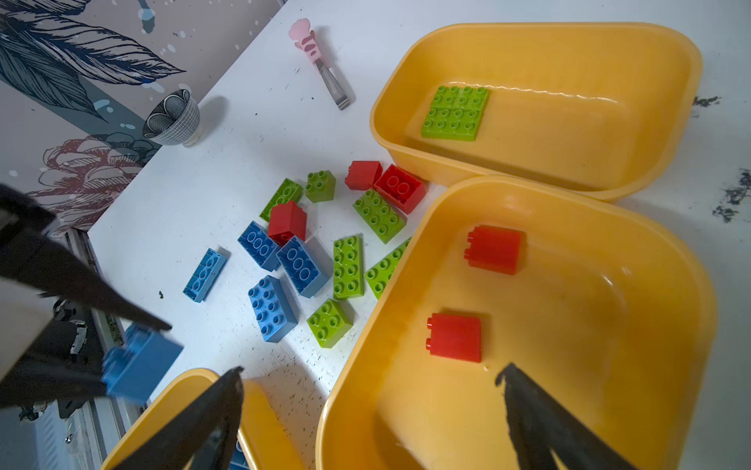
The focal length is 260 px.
Query: In a list sorted by increasing x-coordinate, would an object exactly at the image centre come after or before the yellow tray located at (600, 319)?
Result: Before.
Query: Taking rightward in the camera view as positive, is the sideways position of the blue brick located at (272, 309) minus that of the gripper positive or negative?
Result: Negative.
Query: Once the picture is rotated 180 degrees, which would have the larger top-origin y pixel value, the blue brick located at (272, 309) or the green lego located at (374, 209)?
Result: The green lego.
